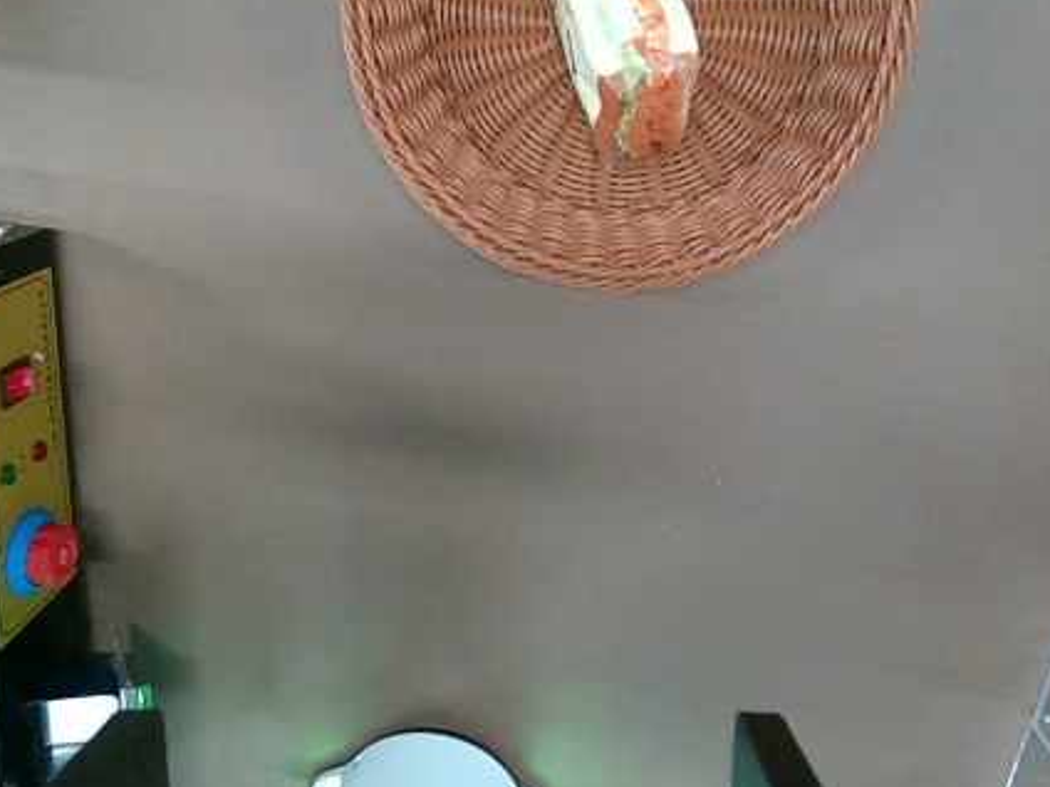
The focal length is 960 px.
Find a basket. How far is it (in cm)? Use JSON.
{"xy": [446, 110], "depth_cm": 54.9}
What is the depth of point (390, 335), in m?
0.61
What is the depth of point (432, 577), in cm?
67.9
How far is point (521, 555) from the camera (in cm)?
66.5
